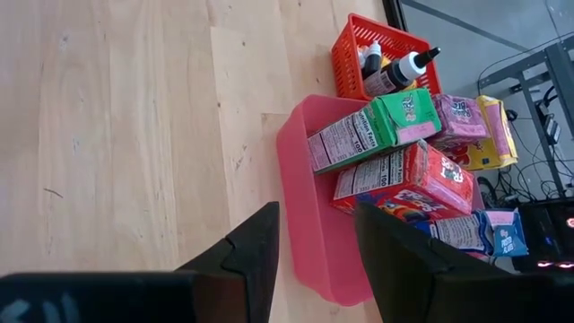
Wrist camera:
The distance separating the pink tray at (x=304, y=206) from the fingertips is 0.15m.
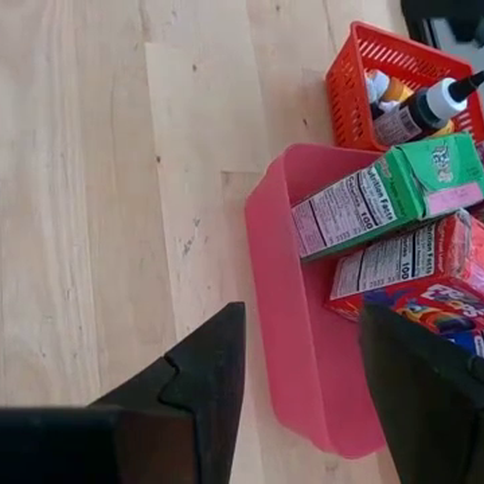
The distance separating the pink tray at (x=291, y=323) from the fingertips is 0.15m.
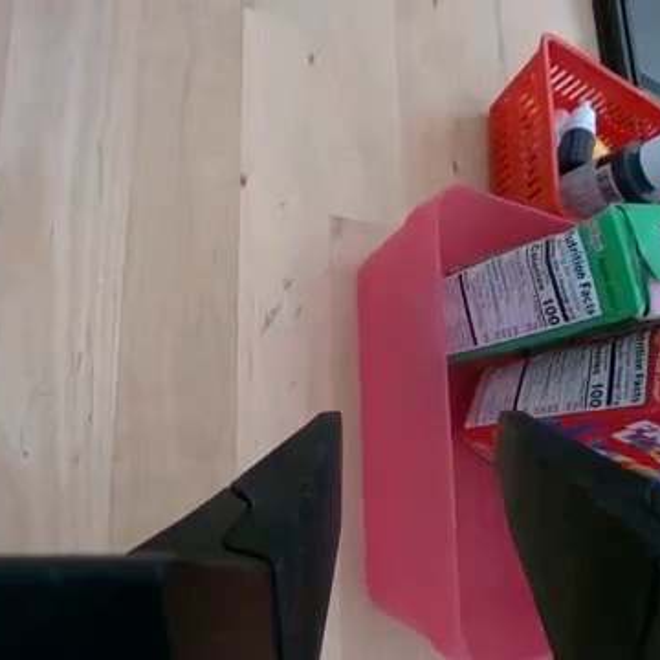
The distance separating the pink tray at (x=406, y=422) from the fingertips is 0.13m.
